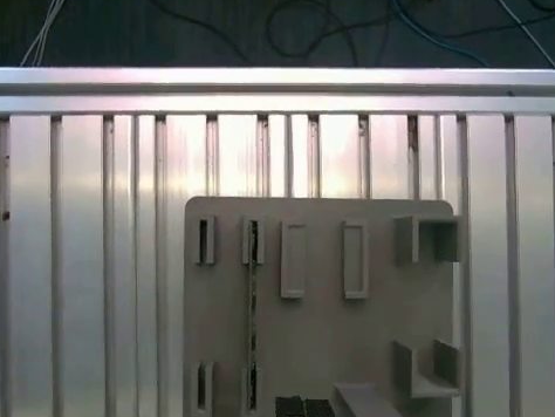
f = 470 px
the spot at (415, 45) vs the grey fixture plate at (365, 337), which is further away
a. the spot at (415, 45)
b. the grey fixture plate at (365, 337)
a
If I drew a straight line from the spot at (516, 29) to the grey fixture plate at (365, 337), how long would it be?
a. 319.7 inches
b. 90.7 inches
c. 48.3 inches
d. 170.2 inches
c
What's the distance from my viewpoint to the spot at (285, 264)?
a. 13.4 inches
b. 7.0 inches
a
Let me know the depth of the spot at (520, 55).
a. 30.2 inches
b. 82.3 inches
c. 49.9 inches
c
